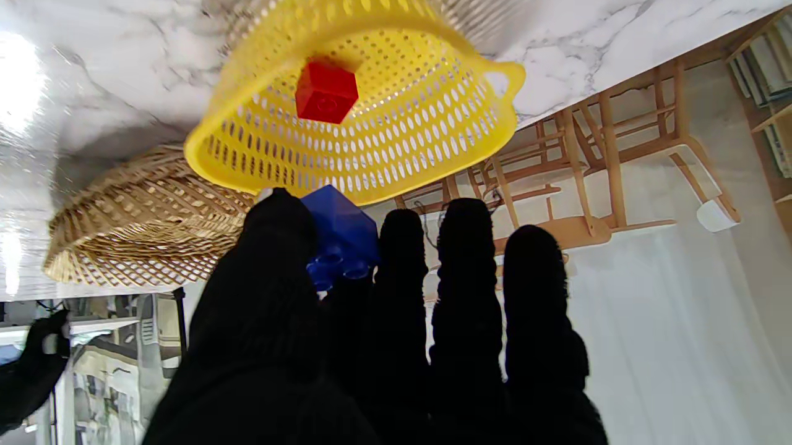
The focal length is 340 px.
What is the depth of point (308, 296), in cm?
7.4
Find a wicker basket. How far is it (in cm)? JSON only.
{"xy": [146, 215], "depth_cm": 23.9}
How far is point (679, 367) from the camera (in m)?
0.512
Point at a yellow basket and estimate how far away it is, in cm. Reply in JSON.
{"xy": [430, 121], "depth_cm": 25.2}
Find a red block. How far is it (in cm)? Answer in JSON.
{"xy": [325, 96], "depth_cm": 21.4}
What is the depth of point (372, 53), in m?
0.213
